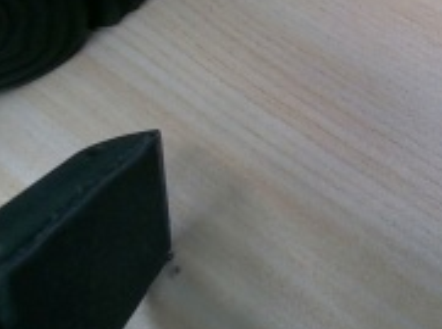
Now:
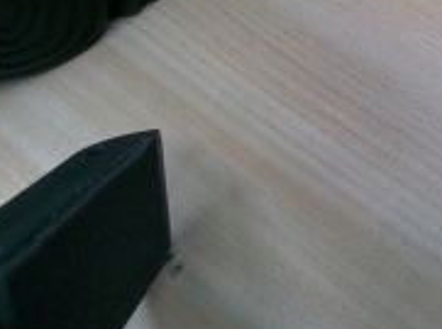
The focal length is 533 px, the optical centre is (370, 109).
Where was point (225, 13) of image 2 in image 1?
[207, 20]
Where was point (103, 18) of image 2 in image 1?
[83, 28]
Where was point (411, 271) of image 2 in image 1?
[398, 276]
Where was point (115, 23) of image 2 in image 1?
[96, 33]
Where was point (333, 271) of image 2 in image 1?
[319, 278]
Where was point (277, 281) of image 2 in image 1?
[263, 290]
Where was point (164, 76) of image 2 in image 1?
[146, 86]
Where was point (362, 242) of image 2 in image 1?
[348, 248]
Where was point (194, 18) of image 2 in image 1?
[175, 26]
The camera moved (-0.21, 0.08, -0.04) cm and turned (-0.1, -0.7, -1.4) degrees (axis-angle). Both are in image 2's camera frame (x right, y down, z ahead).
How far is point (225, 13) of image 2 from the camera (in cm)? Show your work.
In image 1: (207, 20)
Lens distortion: small
Without the rotation = (207, 20) rotated by (0.1, 0.7, 1.4) degrees = (216, 16)
Shift in x = 216 − 225 = -9 px, too small to triangulate
Depth ≈ 12.2 cm
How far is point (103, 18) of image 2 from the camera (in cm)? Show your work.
In image 1: (83, 28)
Lens distortion: small
Without the rotation = (83, 28) rotated by (0.1, 0.7, 1.4) degrees = (93, 21)
Shift in x = 93 − 103 = -10 px
Pixels from centre = 93 − 370 = -277 px
Depth = (focal length × move right − pixels from centre × move ahead) / shift = (533 × (-0.21) − (-277) × (-0.04)) / (-10) = (-111.93 − 11.08) / (-10) = -123.01 / (-10) = 12.3 cm
